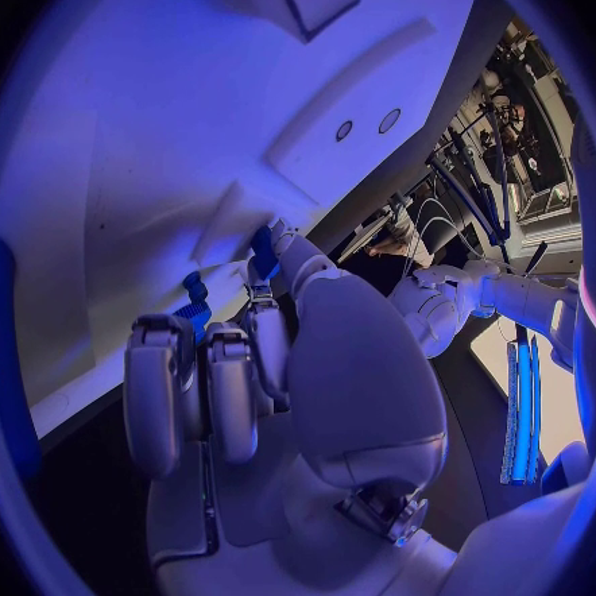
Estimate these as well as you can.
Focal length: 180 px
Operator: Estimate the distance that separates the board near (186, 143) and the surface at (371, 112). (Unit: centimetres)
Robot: Looks like 10.1 cm.
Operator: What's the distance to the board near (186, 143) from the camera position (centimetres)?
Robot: I'd say 4.8 cm.
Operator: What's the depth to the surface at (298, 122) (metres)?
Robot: Somewhere near 0.070 m.
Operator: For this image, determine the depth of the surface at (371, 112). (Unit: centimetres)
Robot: 8.3 cm or so.
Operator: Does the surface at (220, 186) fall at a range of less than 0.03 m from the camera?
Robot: No
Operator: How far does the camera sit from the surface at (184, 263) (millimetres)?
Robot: Maybe 99 mm.
